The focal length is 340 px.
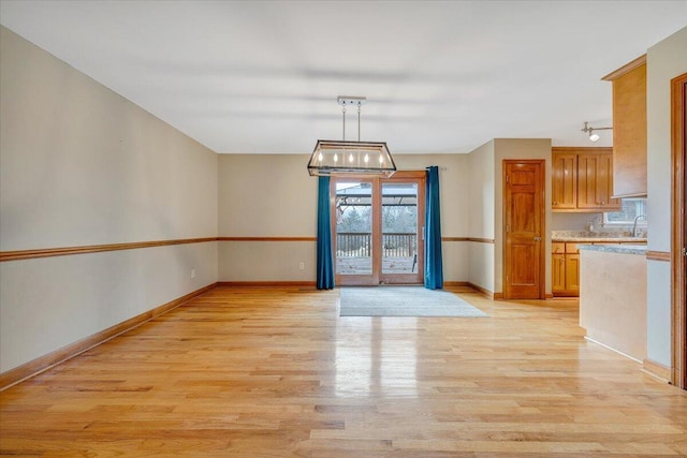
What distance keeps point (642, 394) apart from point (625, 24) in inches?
98.8

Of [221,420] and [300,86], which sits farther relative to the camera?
[300,86]

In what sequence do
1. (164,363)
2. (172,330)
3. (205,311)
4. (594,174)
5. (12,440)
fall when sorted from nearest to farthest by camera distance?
(12,440) → (164,363) → (172,330) → (205,311) → (594,174)

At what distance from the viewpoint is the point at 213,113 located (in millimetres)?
4137

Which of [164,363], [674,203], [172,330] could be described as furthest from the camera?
[172,330]

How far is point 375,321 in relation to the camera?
4.13 m

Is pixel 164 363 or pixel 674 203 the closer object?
pixel 674 203

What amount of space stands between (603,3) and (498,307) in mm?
3743

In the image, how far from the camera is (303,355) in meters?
3.03

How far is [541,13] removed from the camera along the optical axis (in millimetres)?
2201

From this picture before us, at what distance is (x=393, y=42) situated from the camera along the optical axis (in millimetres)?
2551

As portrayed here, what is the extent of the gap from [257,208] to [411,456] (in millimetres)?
5343

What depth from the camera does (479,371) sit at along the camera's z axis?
270 cm

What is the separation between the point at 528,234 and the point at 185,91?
5094 millimetres

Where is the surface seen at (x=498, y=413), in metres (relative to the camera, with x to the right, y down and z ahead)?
(0.94, 1.12, 2.10)

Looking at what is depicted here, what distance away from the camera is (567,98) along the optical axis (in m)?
3.66

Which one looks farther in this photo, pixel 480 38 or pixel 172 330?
pixel 172 330

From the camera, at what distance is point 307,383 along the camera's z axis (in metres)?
2.49

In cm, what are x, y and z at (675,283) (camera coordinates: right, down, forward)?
(233, 38, 241)

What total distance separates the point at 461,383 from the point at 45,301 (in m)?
3.25

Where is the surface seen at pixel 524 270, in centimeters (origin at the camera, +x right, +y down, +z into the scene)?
(283, 66, 539)

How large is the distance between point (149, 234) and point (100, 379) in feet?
6.59

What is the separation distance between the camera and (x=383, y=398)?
89.5 inches
